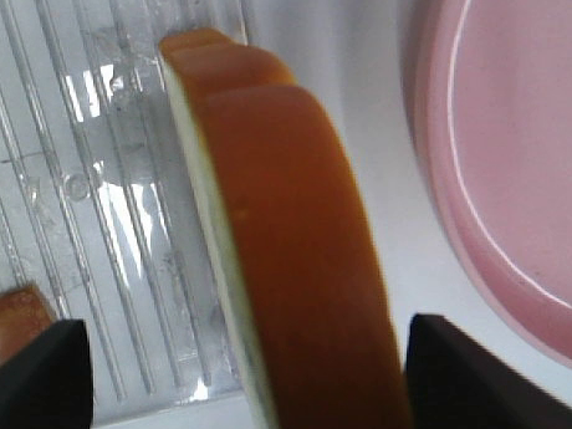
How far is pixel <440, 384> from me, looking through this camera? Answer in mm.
approx. 106 mm

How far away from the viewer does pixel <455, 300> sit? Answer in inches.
approx. 9.5 in

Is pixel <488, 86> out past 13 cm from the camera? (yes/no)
yes

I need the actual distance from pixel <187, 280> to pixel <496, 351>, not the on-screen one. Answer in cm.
approx. 12.6 cm

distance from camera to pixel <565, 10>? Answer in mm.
approx. 210 mm

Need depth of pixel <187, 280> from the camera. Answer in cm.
approx. 22.2 cm

